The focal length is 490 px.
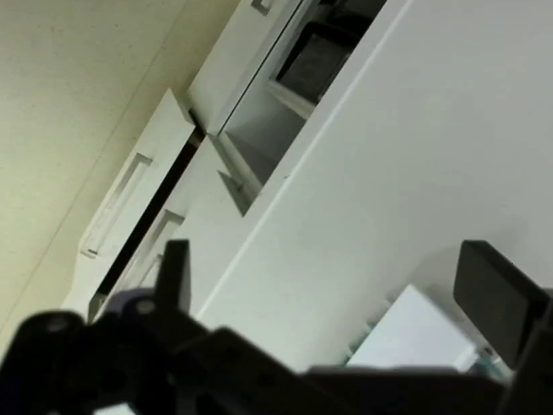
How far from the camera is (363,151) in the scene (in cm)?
49.5

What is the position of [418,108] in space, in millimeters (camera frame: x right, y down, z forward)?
(135, -96, 492)

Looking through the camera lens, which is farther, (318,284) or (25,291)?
(25,291)

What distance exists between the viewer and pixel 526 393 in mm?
84

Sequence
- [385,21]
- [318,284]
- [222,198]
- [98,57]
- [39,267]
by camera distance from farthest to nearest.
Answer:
[39,267], [98,57], [222,198], [318,284], [385,21]

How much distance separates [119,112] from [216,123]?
54.2 cm

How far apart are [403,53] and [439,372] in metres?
0.409

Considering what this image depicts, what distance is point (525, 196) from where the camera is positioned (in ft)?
1.859

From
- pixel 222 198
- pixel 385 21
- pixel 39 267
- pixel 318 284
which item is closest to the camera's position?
pixel 385 21

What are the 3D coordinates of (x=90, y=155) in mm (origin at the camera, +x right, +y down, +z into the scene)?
(-519, -145, 1333)

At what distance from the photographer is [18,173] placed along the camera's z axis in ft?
4.266

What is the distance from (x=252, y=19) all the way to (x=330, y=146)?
23.05 inches

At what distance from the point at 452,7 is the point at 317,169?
0.609 feet

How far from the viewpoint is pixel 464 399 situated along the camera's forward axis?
0.092 m

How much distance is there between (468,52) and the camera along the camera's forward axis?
1.574 ft

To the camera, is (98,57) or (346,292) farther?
(98,57)

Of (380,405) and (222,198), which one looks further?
(222,198)

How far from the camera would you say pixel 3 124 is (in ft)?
4.054

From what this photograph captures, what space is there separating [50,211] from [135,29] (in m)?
0.567

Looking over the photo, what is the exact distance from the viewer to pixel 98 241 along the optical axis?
992 millimetres

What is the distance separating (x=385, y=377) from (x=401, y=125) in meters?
0.424

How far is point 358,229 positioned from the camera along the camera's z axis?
52.8 centimetres

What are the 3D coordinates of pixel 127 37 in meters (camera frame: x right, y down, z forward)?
(-0.383, -0.436, 1.234)
